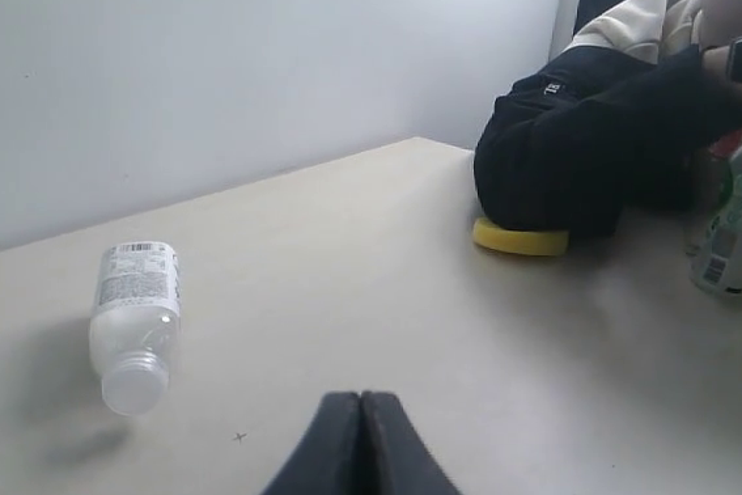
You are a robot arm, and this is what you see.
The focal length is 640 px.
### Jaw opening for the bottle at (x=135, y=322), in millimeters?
Around 60 mm across.

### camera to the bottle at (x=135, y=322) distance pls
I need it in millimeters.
I'd estimate 445 mm.

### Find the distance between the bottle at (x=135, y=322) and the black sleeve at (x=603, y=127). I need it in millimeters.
About 443 mm.

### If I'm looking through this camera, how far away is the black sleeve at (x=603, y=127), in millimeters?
Looks like 599 mm.

